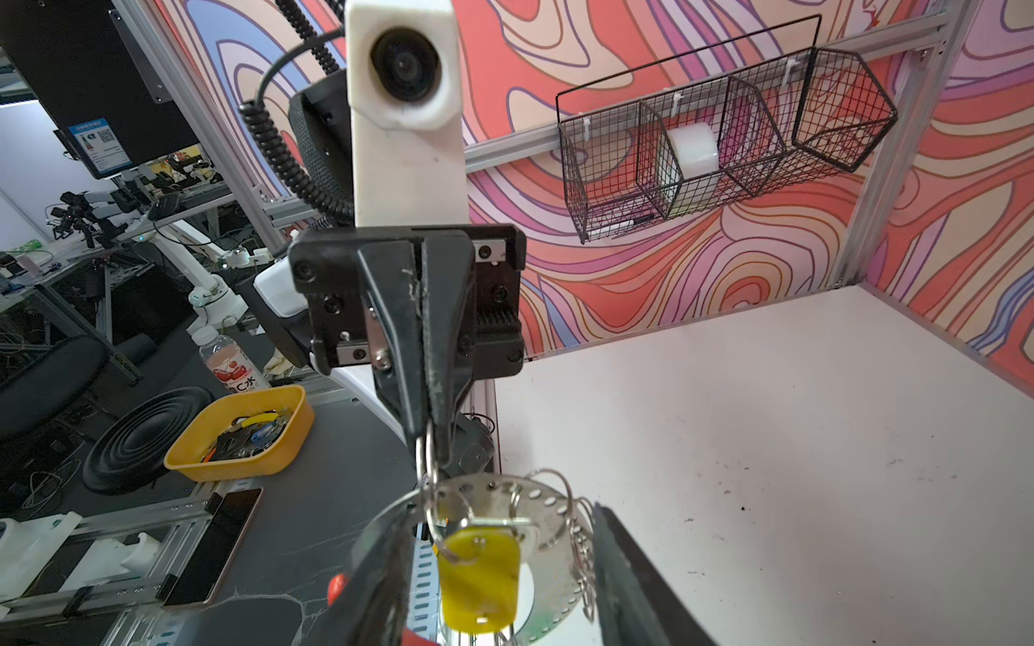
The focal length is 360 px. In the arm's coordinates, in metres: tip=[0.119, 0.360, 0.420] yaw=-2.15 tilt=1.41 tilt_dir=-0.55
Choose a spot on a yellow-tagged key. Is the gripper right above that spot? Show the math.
Yellow-tagged key: pixel (479, 582)
Where the gripper would land: (491, 529)
Gap right in the image ≈ -0.004 m
Gap up in the image ≈ -0.009 m
Image right, in the arm's axes = (cos(yaw), sin(yaw)) = (cos(-2.15), sin(-2.15)) = (-0.547, -0.837)
Image up, in the arm's axes = (-sin(yaw), cos(yaw)) = (0.837, -0.547)
Move = gap right × image right + gap up × image up = -0.004 × (-0.547, -0.837) + (-0.009) × (0.837, -0.547) = (-0.005, 0.008) m
Target = tip + move = (0.119, 0.360) + (-0.005, 0.008) = (0.114, 0.368) m
Length of the move = √((-0.005)² + 0.008²) = 0.009 m
Lined up (within 0.02 m)? 0.009 < 0.02, so yes
